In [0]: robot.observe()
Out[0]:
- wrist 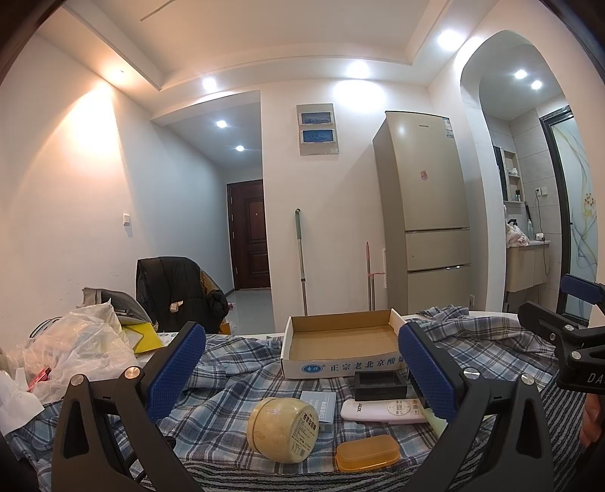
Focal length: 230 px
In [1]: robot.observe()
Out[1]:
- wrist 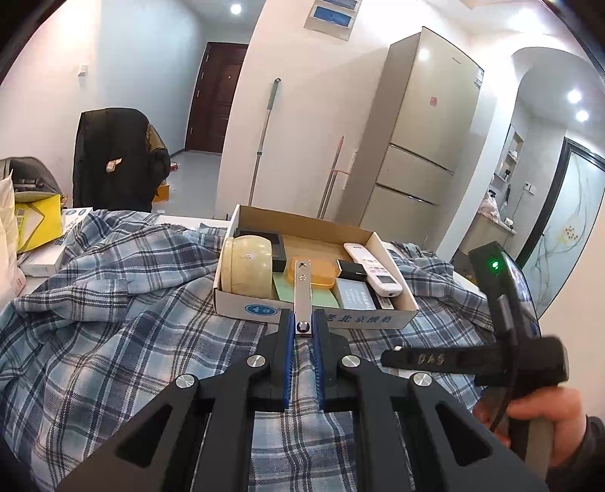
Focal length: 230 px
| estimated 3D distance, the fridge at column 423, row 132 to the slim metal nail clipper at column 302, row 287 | 1.32m. |
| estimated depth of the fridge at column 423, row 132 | 1.04m. |
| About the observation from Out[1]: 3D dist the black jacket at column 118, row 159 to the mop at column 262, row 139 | 0.94m. |
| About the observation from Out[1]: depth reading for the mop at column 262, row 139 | 1.42m. |
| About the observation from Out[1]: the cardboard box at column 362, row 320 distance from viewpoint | 0.25m. |
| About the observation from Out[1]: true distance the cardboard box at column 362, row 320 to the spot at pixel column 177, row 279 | 0.22m. |
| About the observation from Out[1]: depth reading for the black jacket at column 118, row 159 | 0.89m. |
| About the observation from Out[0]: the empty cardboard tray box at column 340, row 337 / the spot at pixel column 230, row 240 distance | 4.30m. |
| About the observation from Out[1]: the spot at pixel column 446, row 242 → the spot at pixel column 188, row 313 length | 1.86m. |
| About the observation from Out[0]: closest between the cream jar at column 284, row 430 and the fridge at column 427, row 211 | The cream jar. |
